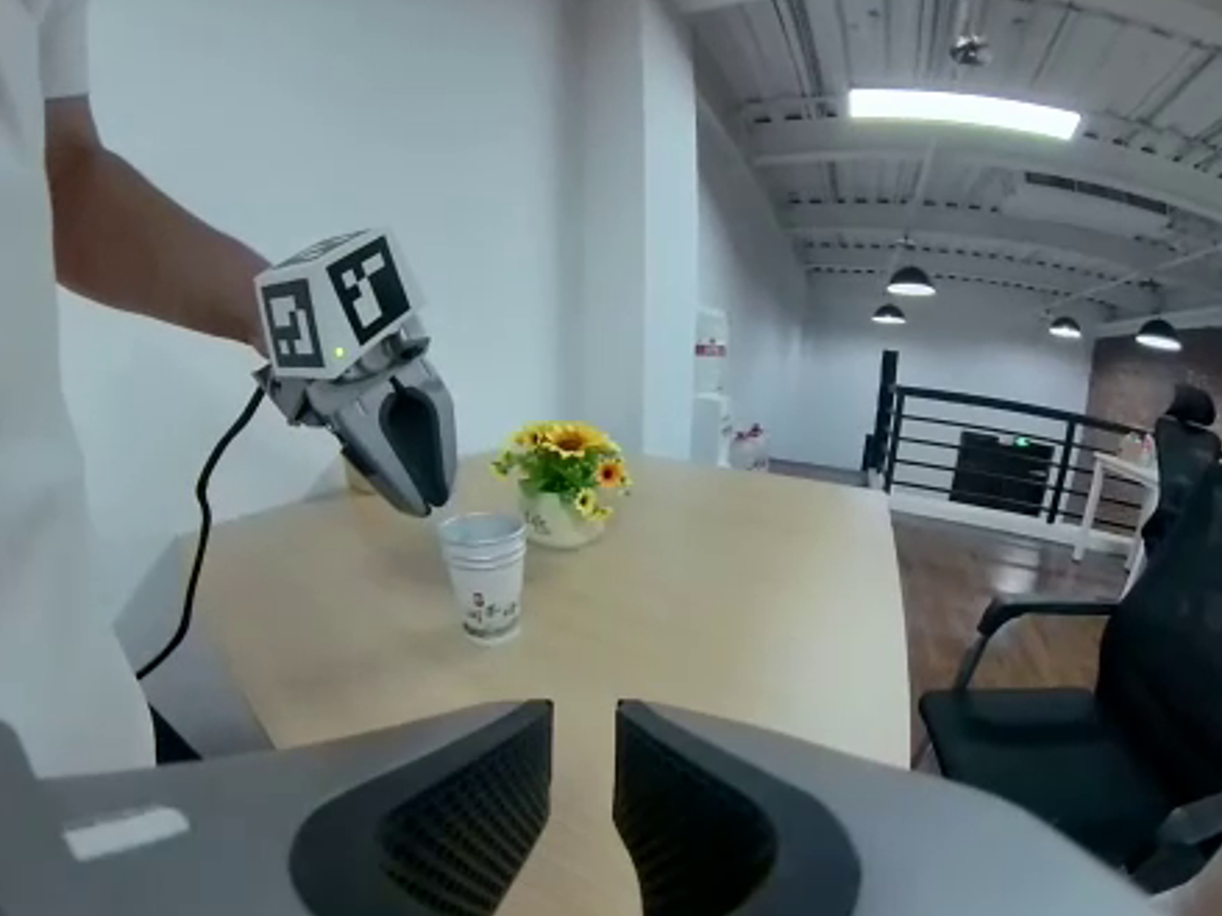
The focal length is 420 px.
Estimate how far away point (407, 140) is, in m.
0.737
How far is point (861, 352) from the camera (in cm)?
422.9
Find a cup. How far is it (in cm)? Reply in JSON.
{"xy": [485, 572], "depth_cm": 34.0}
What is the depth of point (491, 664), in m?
0.350
